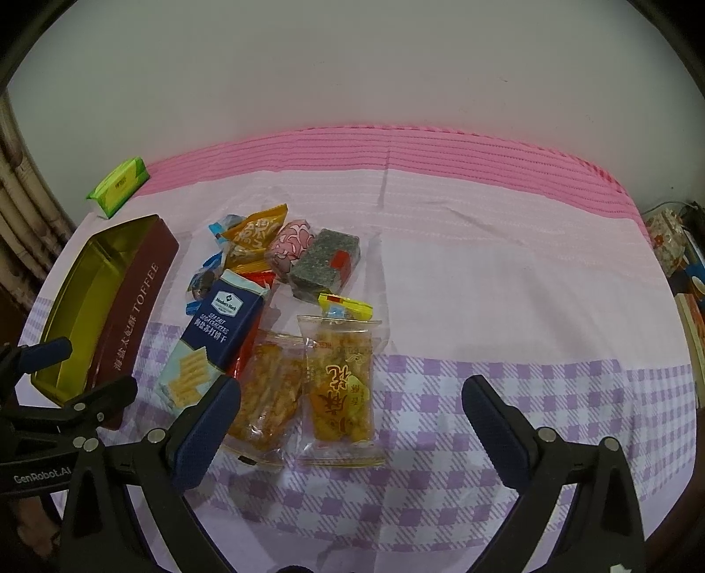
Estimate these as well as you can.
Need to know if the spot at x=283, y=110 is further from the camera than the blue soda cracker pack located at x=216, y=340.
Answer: Yes.
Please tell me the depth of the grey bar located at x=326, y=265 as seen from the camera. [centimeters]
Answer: 19.8
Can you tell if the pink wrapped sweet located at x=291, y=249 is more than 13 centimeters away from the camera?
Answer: Yes.
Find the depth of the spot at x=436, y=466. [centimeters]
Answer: 13.7
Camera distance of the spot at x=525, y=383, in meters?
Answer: 0.161
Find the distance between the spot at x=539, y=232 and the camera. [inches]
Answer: 9.4
